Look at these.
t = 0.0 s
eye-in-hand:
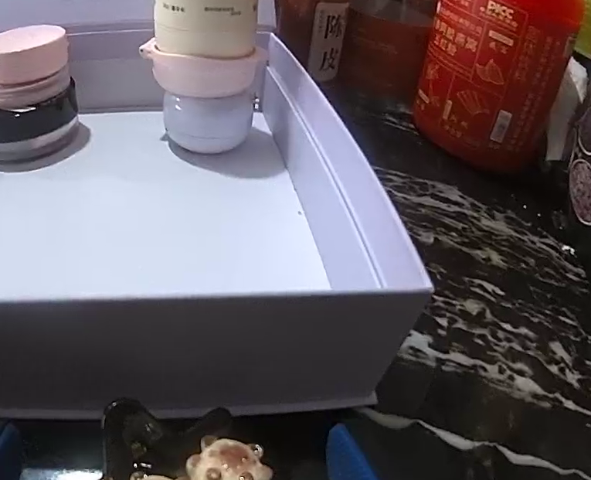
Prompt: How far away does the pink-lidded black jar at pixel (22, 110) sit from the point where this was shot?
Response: 8 inches

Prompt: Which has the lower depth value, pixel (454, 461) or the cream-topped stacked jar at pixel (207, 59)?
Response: pixel (454, 461)

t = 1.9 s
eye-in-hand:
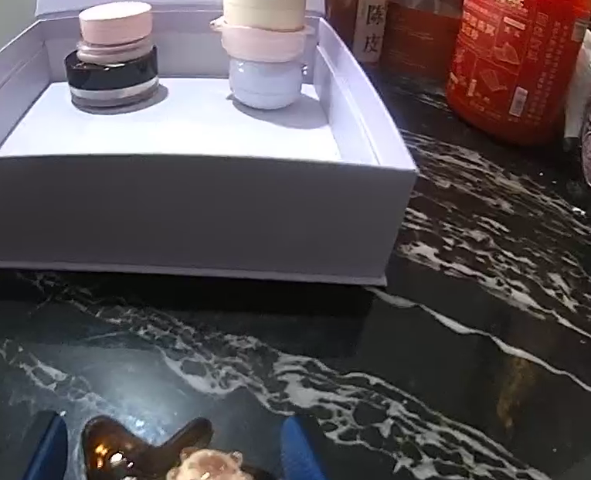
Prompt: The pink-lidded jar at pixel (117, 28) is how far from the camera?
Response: 11 inches

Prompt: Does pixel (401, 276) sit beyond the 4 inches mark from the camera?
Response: yes

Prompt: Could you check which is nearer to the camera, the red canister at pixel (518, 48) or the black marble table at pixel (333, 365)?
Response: the black marble table

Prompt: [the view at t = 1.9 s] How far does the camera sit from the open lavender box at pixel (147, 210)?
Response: 7 inches

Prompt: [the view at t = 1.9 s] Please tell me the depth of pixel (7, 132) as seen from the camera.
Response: 10 inches

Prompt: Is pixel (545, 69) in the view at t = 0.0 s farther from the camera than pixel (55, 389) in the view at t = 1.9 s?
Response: yes

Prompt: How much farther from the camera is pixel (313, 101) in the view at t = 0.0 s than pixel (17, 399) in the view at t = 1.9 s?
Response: 3 inches

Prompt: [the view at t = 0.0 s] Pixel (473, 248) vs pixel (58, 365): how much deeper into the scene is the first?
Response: 5 inches

